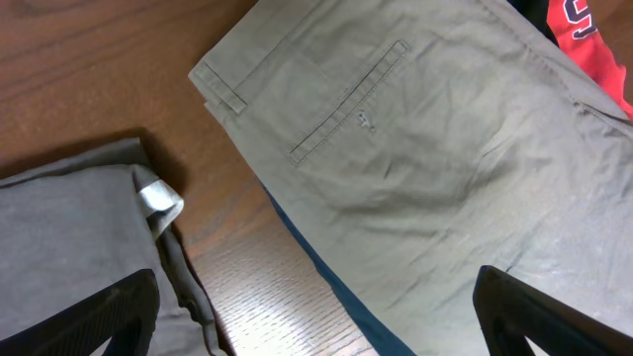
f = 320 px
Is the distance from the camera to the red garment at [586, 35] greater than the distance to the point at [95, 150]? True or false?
True
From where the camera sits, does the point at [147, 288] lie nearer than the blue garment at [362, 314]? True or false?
True
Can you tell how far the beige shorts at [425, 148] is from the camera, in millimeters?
About 283mm
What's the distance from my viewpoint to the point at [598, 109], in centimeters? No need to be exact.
About 28cm
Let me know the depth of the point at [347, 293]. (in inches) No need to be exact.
About 12in
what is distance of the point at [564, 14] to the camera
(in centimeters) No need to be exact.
About 32cm
